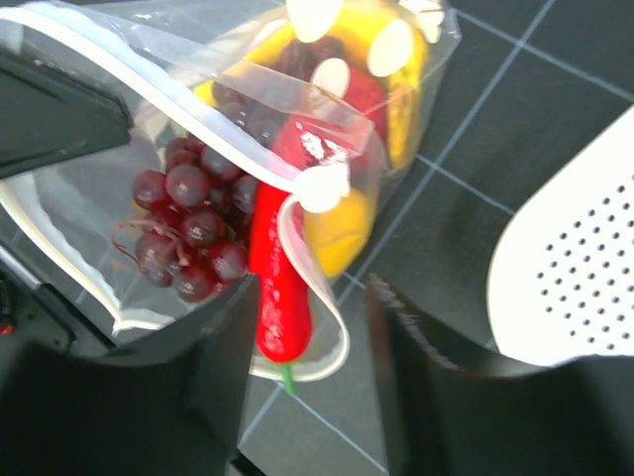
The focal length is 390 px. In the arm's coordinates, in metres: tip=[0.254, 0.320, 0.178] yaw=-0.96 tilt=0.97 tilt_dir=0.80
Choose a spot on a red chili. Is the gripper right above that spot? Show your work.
Red chili: pixel (280, 278)
Going straight down, the gripper lands at: (369, 274)
Gap right in the image ≈ -0.025 m
Gap up in the image ≈ 0.001 m
Image right, in the arm's axes = (cos(yaw), sin(yaw)) = (cos(-0.96), sin(-0.96)) = (0.574, -0.819)
Image up, in the arm's axes = (-sin(yaw), cos(yaw)) = (0.819, 0.574)
Move = gap right × image right + gap up × image up = -0.025 × (0.574, -0.819) + 0.001 × (0.819, 0.574) = (-0.014, 0.021) m
Goal = tip + move = (0.254, 0.320) + (-0.014, 0.021) = (0.240, 0.341) m
Distance to move = √((-0.014)² + 0.021²) = 0.025 m
Lined up (within 0.02 m)? 0.025 ≥ 0.02, so no
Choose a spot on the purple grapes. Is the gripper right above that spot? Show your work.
Purple grapes: pixel (188, 228)
Going straight down, the gripper lands at: (369, 274)
Gap right in the image ≈ -0.066 m
Gap up in the image ≈ 0.024 m
Image right, in the arm's axes = (cos(yaw), sin(yaw)) = (cos(-0.96), sin(-0.96)) = (0.574, -0.819)
Image up, in the arm's axes = (-sin(yaw), cos(yaw)) = (0.819, 0.574)
Move = gap right × image right + gap up × image up = -0.066 × (0.574, -0.819) + 0.024 × (0.819, 0.574) = (-0.018, 0.068) m
Goal = tip + move = (0.254, 0.320) + (-0.018, 0.068) = (0.236, 0.388) m
Distance to move = √((-0.018)² + 0.068²) = 0.070 m
Lined up (within 0.02 m)? 0.070 ≥ 0.02, so no
